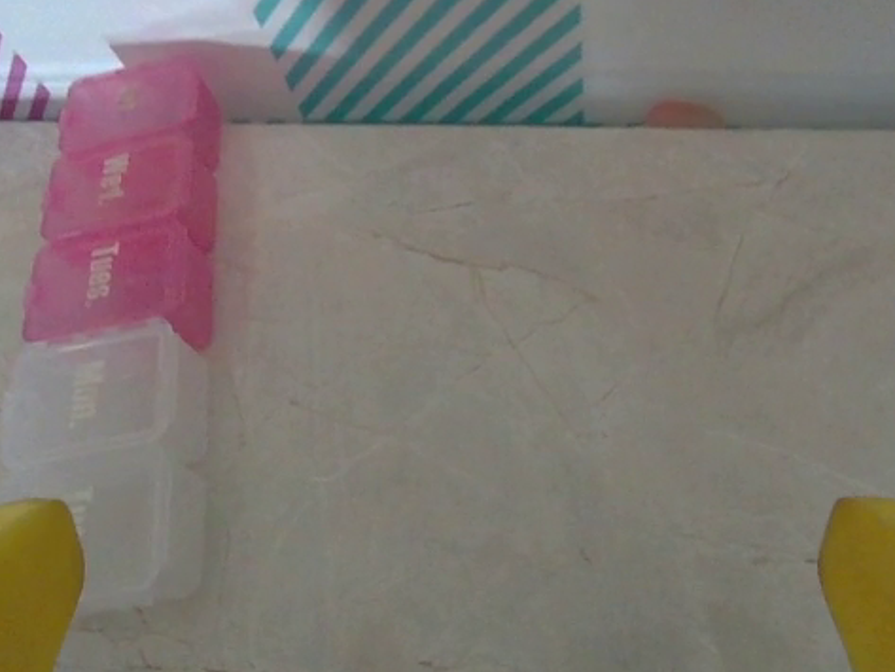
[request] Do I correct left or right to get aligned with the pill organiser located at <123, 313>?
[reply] From the hand's current position, the pill organiser located at <123, 313> is to the left.
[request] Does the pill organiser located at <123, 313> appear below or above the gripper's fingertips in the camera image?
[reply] In the camera image, the pill organiser located at <123, 313> is above the gripper's fingertips.
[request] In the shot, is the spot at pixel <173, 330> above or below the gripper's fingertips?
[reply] In the shot, the spot at pixel <173, 330> is above the gripper's fingertips.
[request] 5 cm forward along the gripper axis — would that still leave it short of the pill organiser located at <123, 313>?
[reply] Yes
